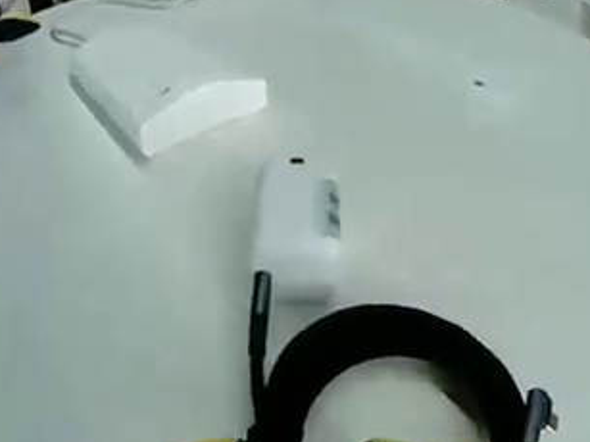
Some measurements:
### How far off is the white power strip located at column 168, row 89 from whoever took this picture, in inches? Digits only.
9.0

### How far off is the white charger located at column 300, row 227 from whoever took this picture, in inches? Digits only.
5.7

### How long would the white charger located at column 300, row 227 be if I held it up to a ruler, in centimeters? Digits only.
5.9

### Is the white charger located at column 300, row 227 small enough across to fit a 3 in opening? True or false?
True

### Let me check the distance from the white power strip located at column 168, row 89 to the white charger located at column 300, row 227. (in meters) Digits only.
0.154

